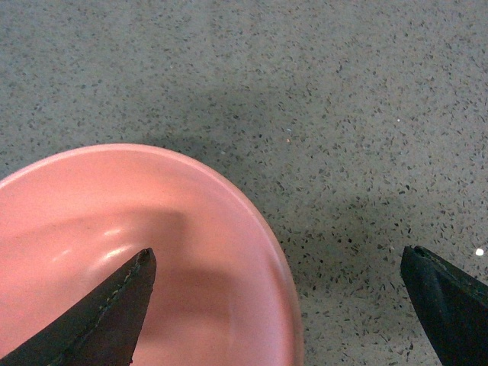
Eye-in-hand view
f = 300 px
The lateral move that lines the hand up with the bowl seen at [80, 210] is 0.08 metres left.
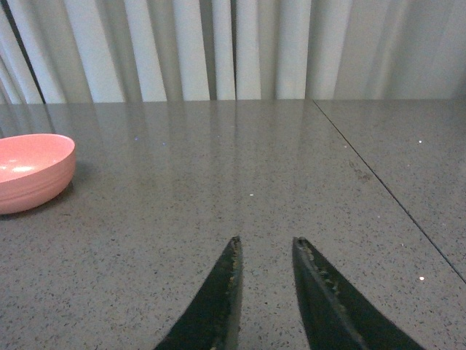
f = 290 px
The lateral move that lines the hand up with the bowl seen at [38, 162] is 0.27 metres left.
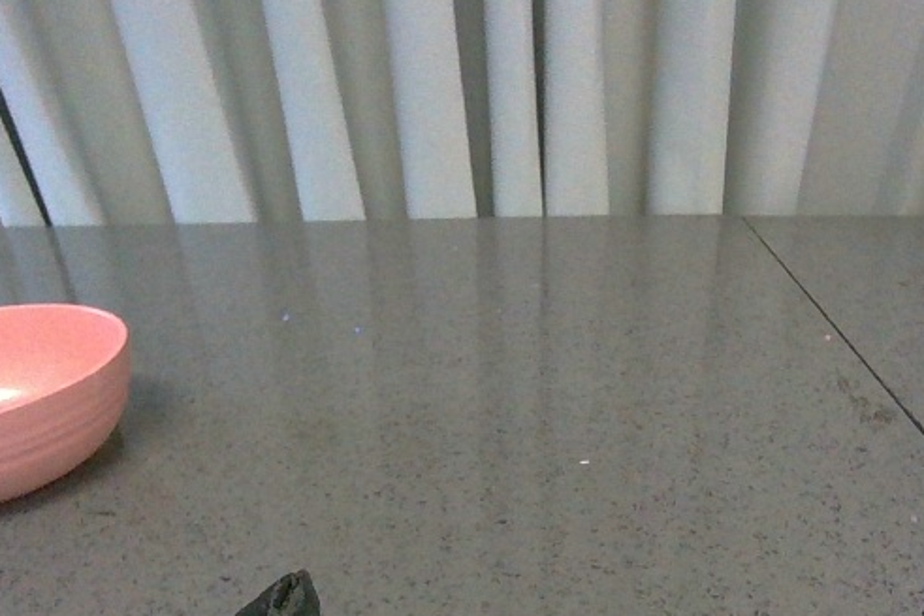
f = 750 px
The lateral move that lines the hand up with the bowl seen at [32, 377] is 0.27 metres left.
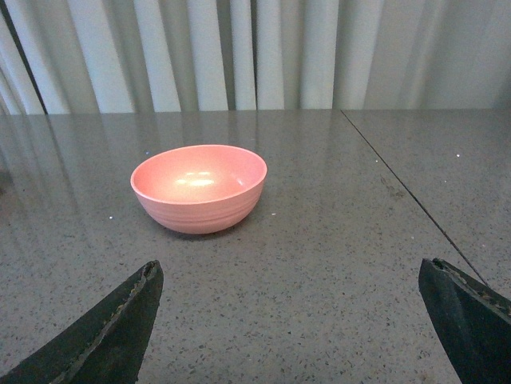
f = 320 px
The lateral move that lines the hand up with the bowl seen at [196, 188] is 0.08 metres left.
